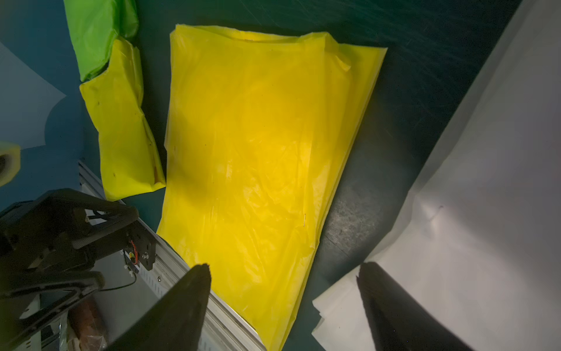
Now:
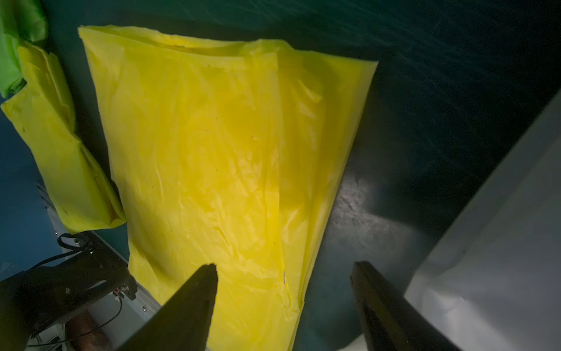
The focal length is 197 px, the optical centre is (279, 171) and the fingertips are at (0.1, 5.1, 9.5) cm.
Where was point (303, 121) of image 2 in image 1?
[336, 84]
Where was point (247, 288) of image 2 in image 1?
[272, 231]
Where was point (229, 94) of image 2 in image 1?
[284, 69]
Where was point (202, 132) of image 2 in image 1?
[258, 97]
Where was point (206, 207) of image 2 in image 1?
[250, 157]
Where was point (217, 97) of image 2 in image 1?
[274, 72]
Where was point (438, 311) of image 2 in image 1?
[422, 216]
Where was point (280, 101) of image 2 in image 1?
[321, 69]
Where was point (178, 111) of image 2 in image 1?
[241, 83]
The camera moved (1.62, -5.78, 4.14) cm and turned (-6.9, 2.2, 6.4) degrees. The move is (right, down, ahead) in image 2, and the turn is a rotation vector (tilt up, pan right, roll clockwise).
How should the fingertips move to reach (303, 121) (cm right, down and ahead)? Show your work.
Same point in image 1: (336, 84)
Lens distortion: small, but non-square pixels can throw off triangulation
Depth ~ 9.7 cm
Right of the camera ~ 1.2 cm
Down from the camera ~ -2.3 cm
From the fingertips = (right, down, depth) - fingertips = (1.2, -2.3, 9.7) - (0.1, 5.1, 9.5) = (1.1, -7.4, 0.2) cm
If I closed now, would that point be between the fingertips? no
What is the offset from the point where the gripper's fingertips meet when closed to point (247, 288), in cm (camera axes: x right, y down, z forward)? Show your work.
Same point in image 1: (272, 231)
Lens distortion: small
Corrected for the turn = (272, 231) rotated by (6.9, -2.2, -6.4) degrees = (270, 207)
Disparity in y = 207 - 288 = -81 px
Pixels from centre = 207 - 171 = 36 px
Depth = (focal length * move down - pixels from centre * move ahead) / disparity = (197 * (-5.78) - 36 * 4.14) / (-81) = (-1138.66 - 149.04) / (-81) = -1287.7 / (-81) = 15.9 cm
Right of the camera ~ -2.5 cm
Down from the camera ~ 8.9 cm
From the fingertips = (right, down, depth) - fingertips = (-2.5, 8.9, 15.9) - (0.1, 5.1, 9.5) = (-2.6, 3.8, 6.4) cm
If I closed now, would that point be between the fingertips? no
